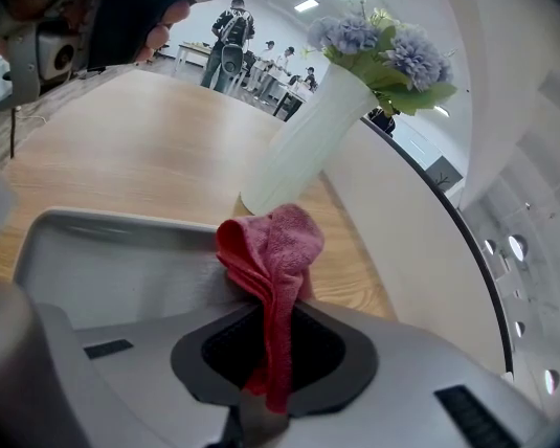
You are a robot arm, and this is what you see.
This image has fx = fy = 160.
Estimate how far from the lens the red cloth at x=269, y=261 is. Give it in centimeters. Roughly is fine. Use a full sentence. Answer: The red cloth at x=269, y=261 is at a depth of 10 centimeters.
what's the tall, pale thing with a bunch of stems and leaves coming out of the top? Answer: a flower vase
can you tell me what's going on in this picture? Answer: a gripper is holding a reddish-pink cloth near a gray tray on a wooden table, with a vase of flowers close by and people in the background.
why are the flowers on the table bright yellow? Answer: they're not yellow, they're bluish-purple
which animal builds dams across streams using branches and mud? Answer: a beaver
